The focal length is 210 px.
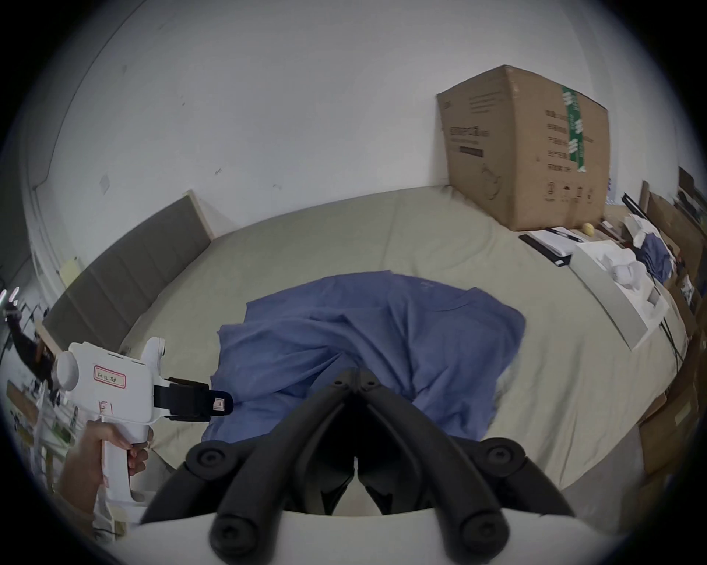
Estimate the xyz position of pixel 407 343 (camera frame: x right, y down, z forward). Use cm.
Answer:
(7.9, 8.7, 29.1)

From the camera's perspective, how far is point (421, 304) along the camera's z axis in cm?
35.3

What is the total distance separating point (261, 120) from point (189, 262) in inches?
34.28

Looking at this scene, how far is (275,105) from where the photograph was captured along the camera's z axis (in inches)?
29.36

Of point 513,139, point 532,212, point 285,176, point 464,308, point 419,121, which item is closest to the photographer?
point 464,308

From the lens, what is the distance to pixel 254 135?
2.754ft

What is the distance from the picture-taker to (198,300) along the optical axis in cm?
56.4

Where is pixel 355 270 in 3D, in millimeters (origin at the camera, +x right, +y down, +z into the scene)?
(6, -30, 494)

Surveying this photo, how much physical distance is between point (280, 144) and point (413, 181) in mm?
714

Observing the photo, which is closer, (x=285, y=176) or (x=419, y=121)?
(x=419, y=121)

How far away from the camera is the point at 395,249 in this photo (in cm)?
53.1

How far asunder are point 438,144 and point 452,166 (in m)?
0.140

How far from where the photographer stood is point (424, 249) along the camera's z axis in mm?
506

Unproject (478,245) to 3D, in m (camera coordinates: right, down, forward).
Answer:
(0.324, -0.097, 0.474)

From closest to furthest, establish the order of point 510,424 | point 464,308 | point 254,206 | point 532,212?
point 510,424
point 464,308
point 532,212
point 254,206

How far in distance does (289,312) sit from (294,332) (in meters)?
0.089

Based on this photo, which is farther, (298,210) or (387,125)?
(298,210)

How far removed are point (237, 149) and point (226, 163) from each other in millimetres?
108

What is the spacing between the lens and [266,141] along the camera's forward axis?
864mm

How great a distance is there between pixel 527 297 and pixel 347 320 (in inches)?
13.61

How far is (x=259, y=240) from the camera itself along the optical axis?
33.22 inches

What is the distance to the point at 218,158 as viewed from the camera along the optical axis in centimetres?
89.7
